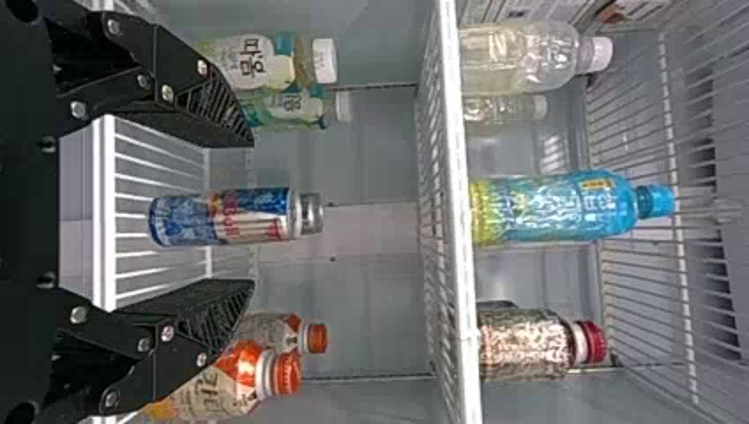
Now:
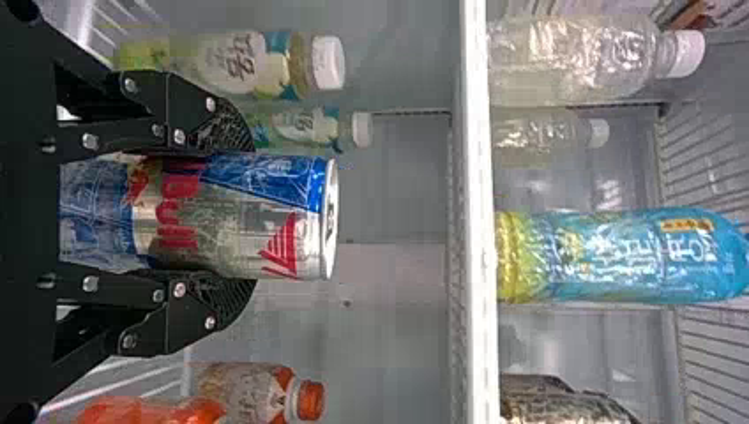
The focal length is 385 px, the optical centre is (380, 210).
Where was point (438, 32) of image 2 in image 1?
[409, 23]
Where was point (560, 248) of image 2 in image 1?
[513, 205]
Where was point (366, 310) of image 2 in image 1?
[351, 262]
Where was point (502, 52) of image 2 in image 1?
[468, 54]
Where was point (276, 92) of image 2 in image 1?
[282, 87]
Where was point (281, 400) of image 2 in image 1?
[294, 339]
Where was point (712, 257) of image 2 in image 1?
[613, 205]
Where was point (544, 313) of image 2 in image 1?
[498, 254]
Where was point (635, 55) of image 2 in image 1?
[564, 58]
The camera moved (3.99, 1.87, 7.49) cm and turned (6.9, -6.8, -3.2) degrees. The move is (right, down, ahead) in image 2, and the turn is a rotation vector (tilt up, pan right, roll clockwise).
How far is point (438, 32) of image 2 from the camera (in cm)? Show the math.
Same point in image 1: (409, 23)
Lens distortion: small
Without the rotation = (409, 23) rotated by (-6.9, 6.8, 3.2) degrees = (462, 78)
Disparity in y = 78 - 32 = 46 px
Pixels from centre = 78 - 210 = -132 px
Depth = (focal length · move down - pixels from centre · move ahead) / disparity = (385 · 1.87 - (-132) · 7.49) / 46 = (719.95 - (-988.68)) / 46 = 1708.63 / 46 = 37.1 cm
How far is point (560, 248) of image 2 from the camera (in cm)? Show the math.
Same point in image 1: (513, 205)
Lens distortion: small
Without the rotation = (513, 205) rotated by (-6.9, 6.8, 3.2) degrees = (567, 262)
Disparity in y = 262 - 248 = 14 px
Pixels from centre = 262 - 210 = 52 px
Depth = (focal length · move down - pixels from centre · move ahead) / disparity = (385 · 1.87 - 52 · 7.49) / 14 = (719.95 - 389.48) / 14 = 330.47 / 14 = 23.6 cm
